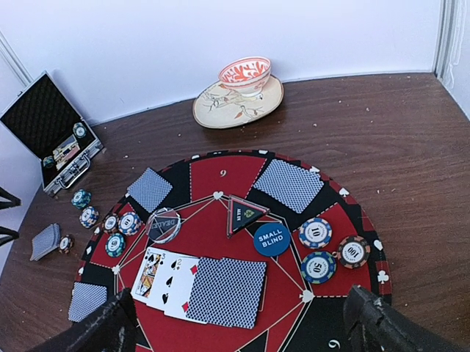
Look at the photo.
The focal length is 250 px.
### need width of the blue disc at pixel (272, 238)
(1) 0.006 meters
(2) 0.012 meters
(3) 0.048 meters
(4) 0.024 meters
(3)

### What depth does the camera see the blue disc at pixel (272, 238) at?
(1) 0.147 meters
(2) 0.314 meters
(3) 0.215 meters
(2)

